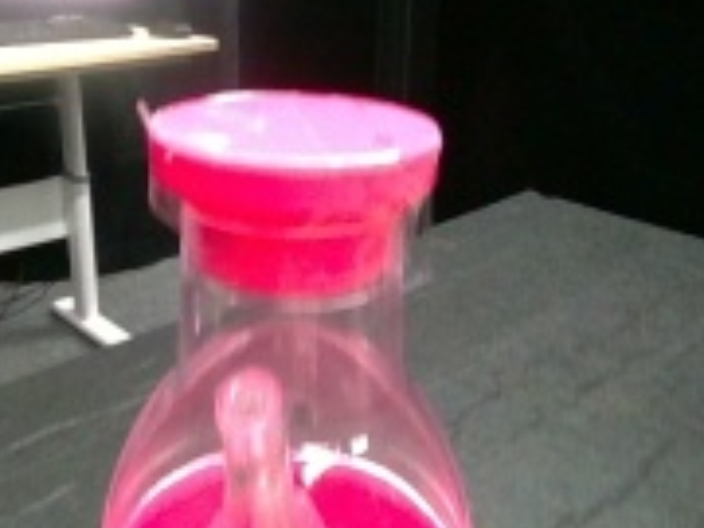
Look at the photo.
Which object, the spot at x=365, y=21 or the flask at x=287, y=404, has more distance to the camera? the spot at x=365, y=21
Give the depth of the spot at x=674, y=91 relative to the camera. 128.2 centimetres
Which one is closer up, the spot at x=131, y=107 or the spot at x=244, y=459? the spot at x=244, y=459
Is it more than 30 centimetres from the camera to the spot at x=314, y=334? nope
